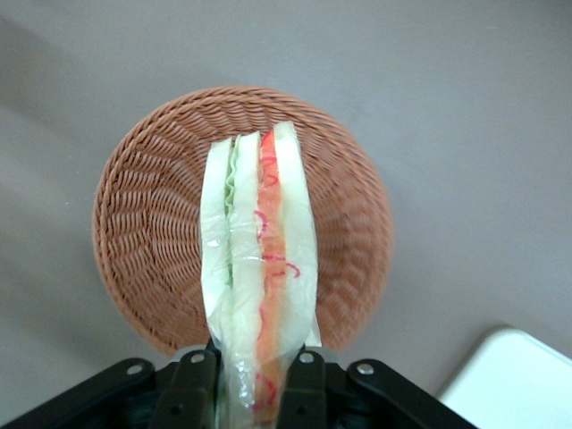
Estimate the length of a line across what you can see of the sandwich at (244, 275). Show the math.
Physical size: about 4.7 cm
Edges: (201, 277), (317, 274)
Size in pixels = sqrt((317 - 201)^2 + (277 - 274)^2) = 116 px
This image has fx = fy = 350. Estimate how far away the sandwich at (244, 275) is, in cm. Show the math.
Distance from the camera = focal length * physical size / size in pixels = 350 * 4.7 / 116 = 14.2 cm
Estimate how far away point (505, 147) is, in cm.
35.8
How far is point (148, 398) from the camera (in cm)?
10.5
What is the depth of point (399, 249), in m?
0.384
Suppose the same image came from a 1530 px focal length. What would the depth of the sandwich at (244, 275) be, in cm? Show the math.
Distance from the camera = focal length * physical size / size in pixels = 1530 * 4.7 / 116 = 62.0 cm
